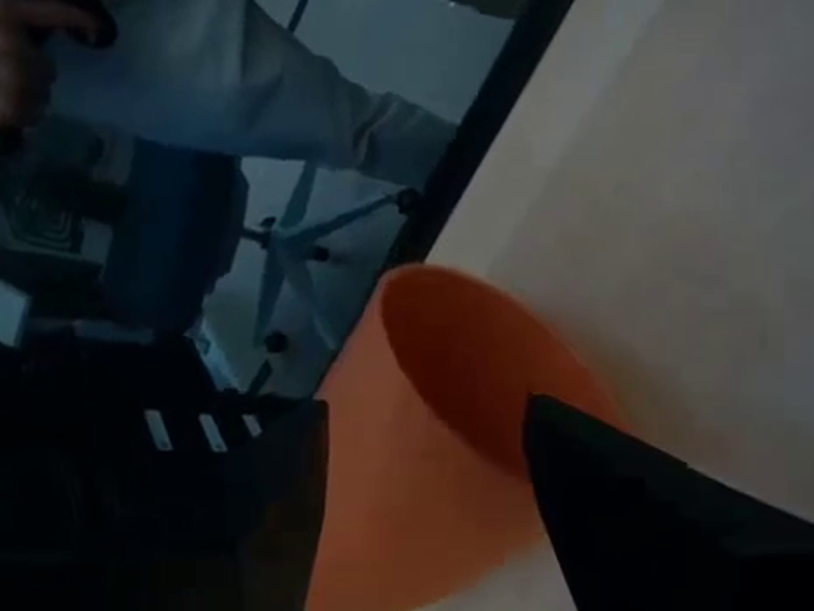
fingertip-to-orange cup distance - 6.3 cm.
